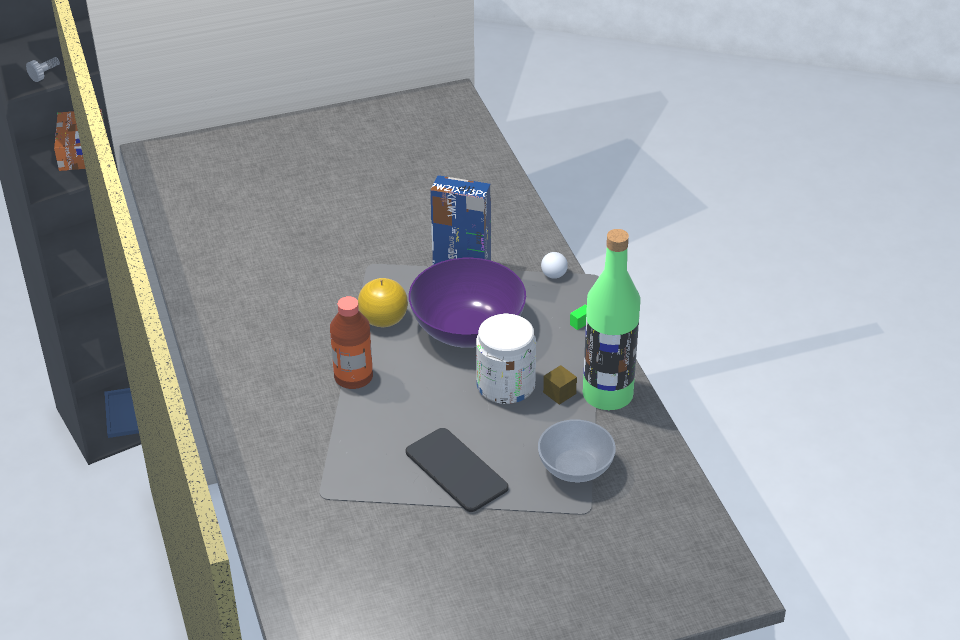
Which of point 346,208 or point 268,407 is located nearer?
point 268,407

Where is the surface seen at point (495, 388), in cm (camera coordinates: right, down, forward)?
(2.3, 10.1, 244.7)

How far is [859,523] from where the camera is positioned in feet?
11.489

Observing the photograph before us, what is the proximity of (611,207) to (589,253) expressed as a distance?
0.654ft

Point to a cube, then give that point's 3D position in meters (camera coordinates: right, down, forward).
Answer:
[560, 384], at (0.119, 0.095, 2.452)

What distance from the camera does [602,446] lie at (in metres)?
2.379

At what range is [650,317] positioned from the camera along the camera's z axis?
13.106 ft

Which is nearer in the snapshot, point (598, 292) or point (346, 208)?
point (598, 292)

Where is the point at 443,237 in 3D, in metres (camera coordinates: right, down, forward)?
(-0.058, -0.130, 2.620)

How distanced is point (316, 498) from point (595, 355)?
44.9 centimetres

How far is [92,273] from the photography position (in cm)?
338.3

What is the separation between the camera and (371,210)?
9.274 feet

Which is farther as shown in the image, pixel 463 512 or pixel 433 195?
pixel 433 195

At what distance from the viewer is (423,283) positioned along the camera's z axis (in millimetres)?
2601

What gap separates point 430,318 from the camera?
2.595 m

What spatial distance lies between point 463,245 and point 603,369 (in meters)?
0.350

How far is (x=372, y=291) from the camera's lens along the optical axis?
2.560 m

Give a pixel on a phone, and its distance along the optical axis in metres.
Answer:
(457, 469), 2.362 metres

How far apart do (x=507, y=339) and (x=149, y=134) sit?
0.924 m
